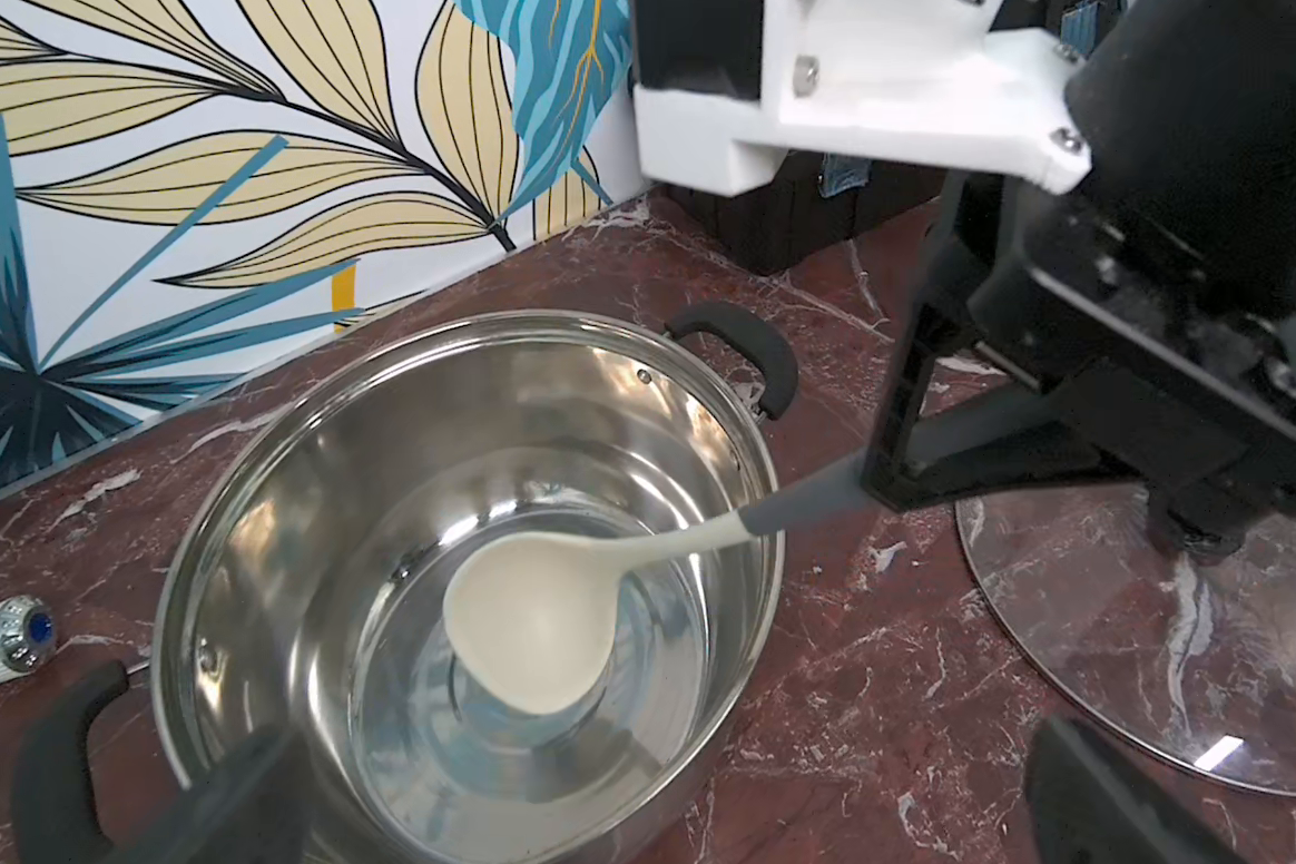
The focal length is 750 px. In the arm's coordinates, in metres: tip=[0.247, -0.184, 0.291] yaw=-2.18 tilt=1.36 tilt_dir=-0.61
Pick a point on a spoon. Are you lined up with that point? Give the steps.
Spoon: pixel (530, 596)
Where the gripper would land if lowered vertically: below the image
Gap right in the image ≈ -0.065 m
Gap up in the image ≈ 0.145 m
Image right, in the arm's axes = (cos(yaw), sin(yaw)) = (cos(-2.18), sin(-2.18)) = (-0.572, -0.820)
Image up, in the arm's axes = (-sin(yaw), cos(yaw)) = (0.820, -0.572)
Move = gap right · image right + gap up · image up = -0.065 · (-0.572, -0.820) + 0.145 · (0.820, -0.572) = (0.156, -0.030) m
New position = tip + move = (0.247, -0.184) + (0.156, -0.030) = (0.403, -0.214) m
Length of the move = √(0.156² + (-0.030)²) = 0.159 m
Lined up (within 0.02 m)? 0.159 ≥ 0.02, so no
